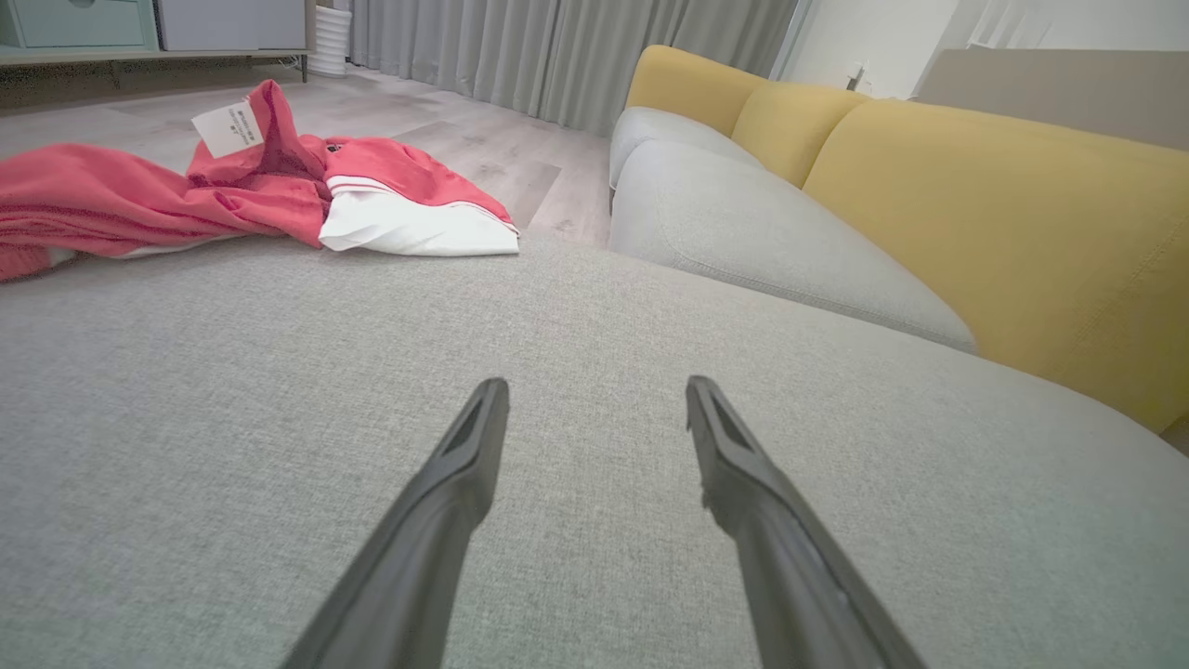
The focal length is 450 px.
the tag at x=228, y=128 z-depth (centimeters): 27
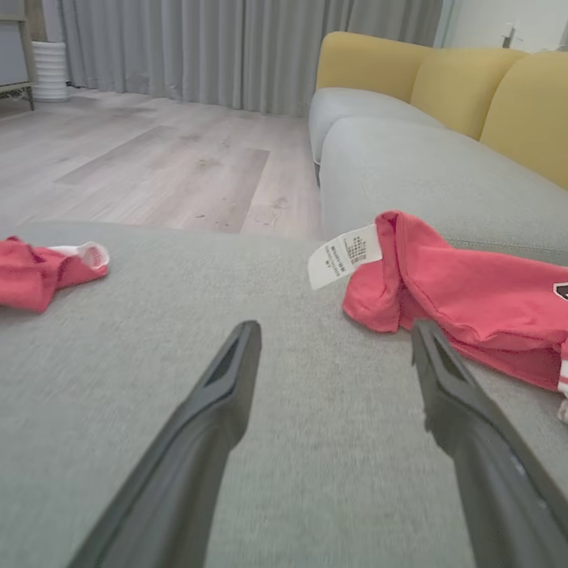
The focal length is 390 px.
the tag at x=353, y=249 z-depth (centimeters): 26
